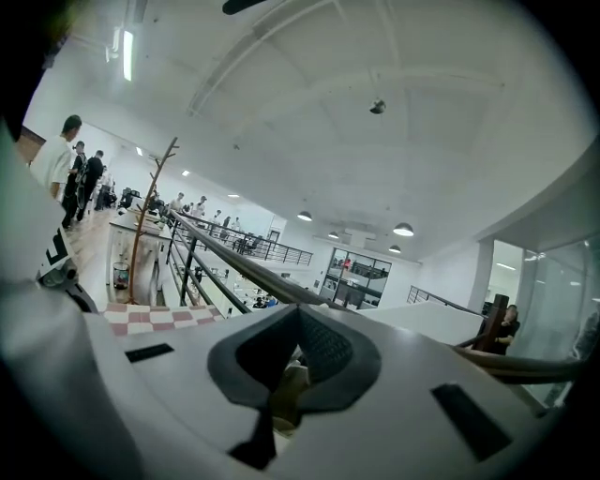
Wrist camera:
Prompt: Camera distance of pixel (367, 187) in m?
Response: I'd say 3.65 m.

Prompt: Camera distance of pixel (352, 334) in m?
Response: I'd say 0.06 m.

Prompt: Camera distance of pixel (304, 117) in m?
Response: I'd say 2.36 m.

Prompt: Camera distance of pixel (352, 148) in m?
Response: I'd say 2.71 m.

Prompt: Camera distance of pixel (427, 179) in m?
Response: I'd say 2.46 m.

